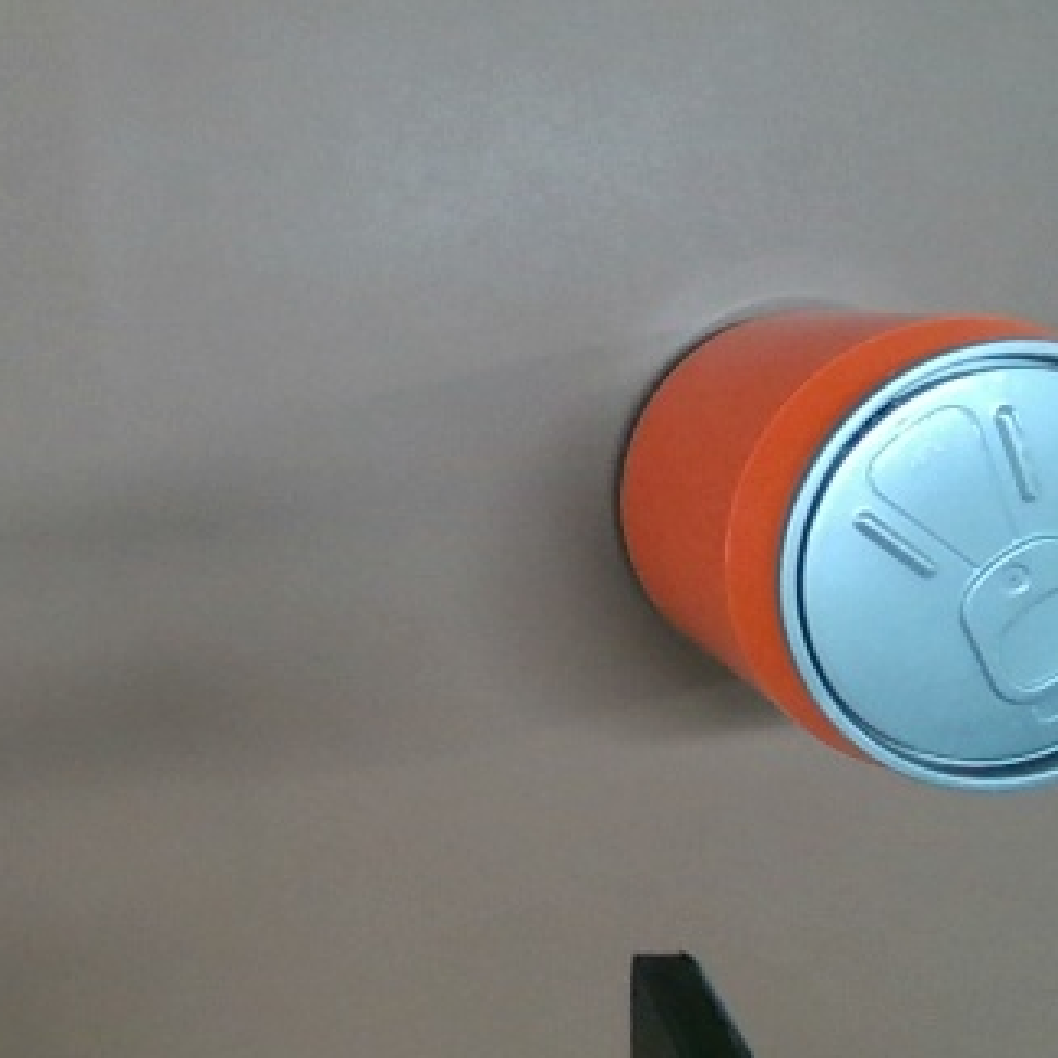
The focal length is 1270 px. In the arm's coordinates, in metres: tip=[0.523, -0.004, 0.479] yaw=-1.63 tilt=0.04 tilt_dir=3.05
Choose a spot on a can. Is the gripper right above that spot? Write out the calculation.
Can: pixel (942, 586)
Where the gripper would land: (314, 489)
Offset right in the picture ≈ 0.228 m
Offset up in the picture ≈ -0.014 m
Picture right, in the arm's axes = (cos(yaw), sin(yaw)) = (cos(-1.63), sin(-1.63)) = (-0.059, -0.998)
Picture up, in the arm's axes = (-sin(yaw), cos(yaw)) = (0.998, -0.059)
Move = offset right * picture right + offset up * picture up = 0.228 * (-0.059, -0.998) + (-0.014) * (0.998, -0.059) = (-0.027, -0.227) m
New position = tip + move = (0.523, -0.004) + (-0.027, -0.227) = (0.496, -0.231) m
Distance to move = sqrt((-0.027)^2 + (-0.227)^2) = 0.229 m
Lined up (within 0.02 m)? 0.229 >= 0.02, so no
